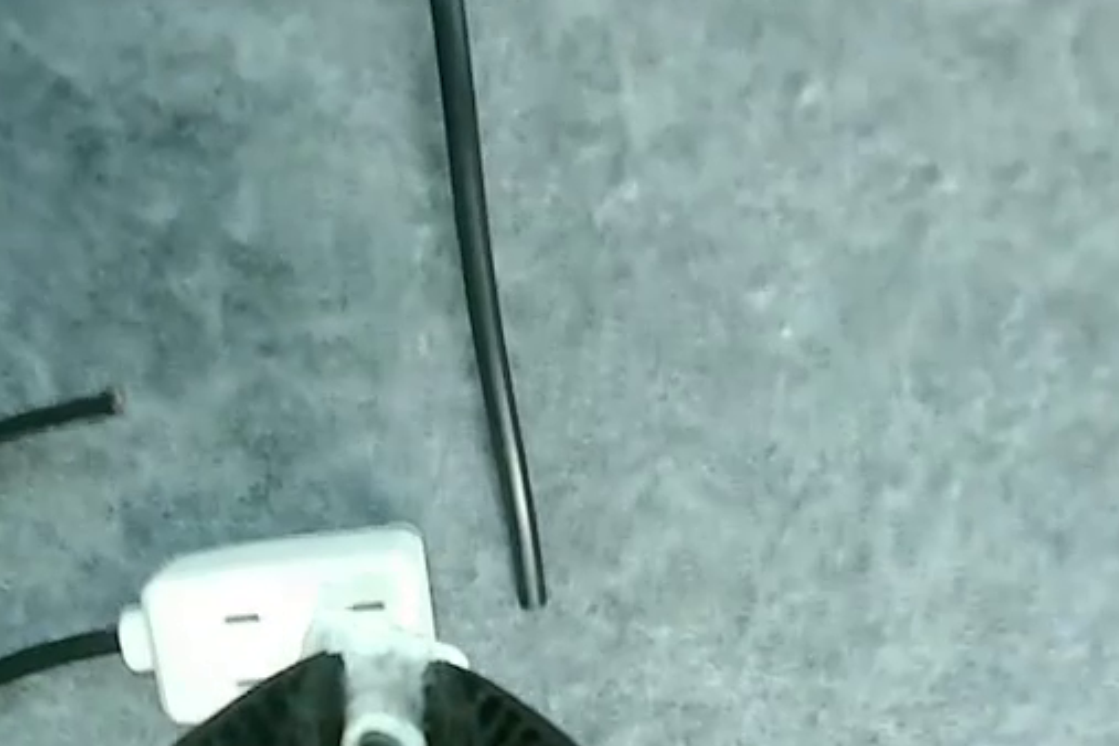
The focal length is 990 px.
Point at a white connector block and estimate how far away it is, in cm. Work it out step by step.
Pixel: (226, 616)
Edges: (127, 662), (424, 555)
Apparent size = √((424 - 127)² + (662 - 555)²) = 316 px
Real size ≈ 5.9 cm
Distance from the camera = focal length · real size / apparent size = 990 · 5.9 / 316 = 18.5 cm
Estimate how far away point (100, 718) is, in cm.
19.6
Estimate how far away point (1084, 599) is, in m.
0.180
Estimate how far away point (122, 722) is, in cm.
19.6
